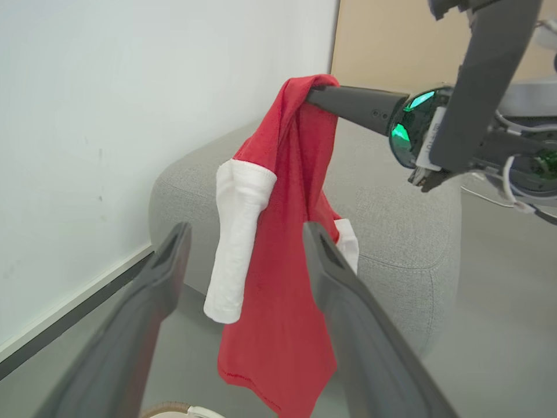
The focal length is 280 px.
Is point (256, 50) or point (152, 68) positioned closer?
point (152, 68)

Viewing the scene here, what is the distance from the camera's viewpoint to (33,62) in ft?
1.278

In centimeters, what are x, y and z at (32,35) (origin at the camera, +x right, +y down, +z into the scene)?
(-36.9, -26.6, 37.9)

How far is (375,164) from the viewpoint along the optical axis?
0.551 m

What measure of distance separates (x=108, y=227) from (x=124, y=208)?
0.056m

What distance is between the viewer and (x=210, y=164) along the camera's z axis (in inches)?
20.90

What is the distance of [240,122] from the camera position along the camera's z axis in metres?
0.933

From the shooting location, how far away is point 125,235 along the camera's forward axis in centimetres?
64.9

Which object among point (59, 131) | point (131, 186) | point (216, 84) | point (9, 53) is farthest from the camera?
point (216, 84)

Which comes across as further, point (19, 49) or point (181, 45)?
point (181, 45)

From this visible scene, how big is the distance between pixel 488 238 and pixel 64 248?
1223 mm

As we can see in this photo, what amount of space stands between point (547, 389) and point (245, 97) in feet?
3.369

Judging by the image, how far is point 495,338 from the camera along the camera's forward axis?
66.8cm

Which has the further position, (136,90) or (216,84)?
(216,84)

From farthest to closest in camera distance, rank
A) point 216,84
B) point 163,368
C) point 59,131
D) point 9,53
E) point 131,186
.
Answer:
point 216,84, point 131,186, point 163,368, point 59,131, point 9,53

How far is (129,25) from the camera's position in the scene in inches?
20.11

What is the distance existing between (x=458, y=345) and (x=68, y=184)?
2.914ft

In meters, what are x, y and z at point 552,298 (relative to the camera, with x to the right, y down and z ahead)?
(0.725, 0.238, 0.781)

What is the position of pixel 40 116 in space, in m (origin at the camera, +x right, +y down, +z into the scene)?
(-0.390, -0.155, 0.418)

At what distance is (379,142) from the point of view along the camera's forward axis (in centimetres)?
63.2

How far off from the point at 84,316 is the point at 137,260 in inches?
6.85

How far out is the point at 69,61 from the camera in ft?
1.431

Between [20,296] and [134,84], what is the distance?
0.474 meters
